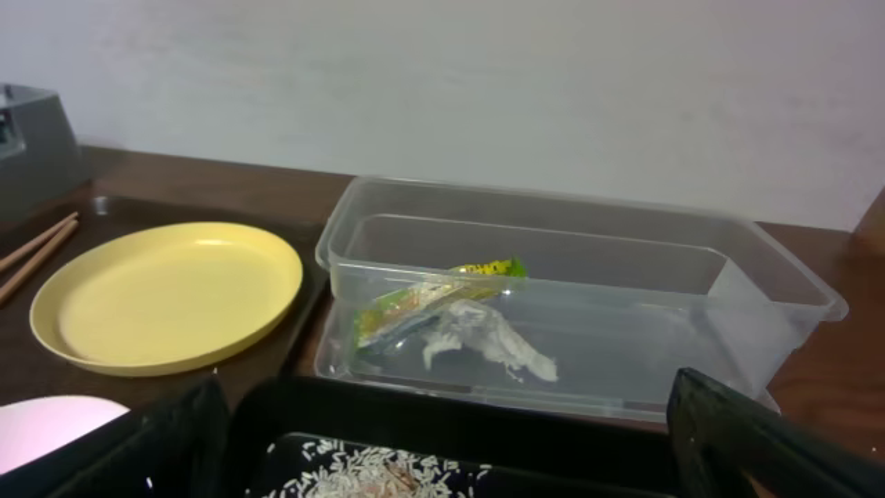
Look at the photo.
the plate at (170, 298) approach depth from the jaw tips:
235 mm
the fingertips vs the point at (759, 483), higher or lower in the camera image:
higher
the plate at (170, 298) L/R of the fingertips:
left
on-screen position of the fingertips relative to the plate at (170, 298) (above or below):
below
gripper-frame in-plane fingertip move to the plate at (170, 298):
216 mm to the left; 114 mm down
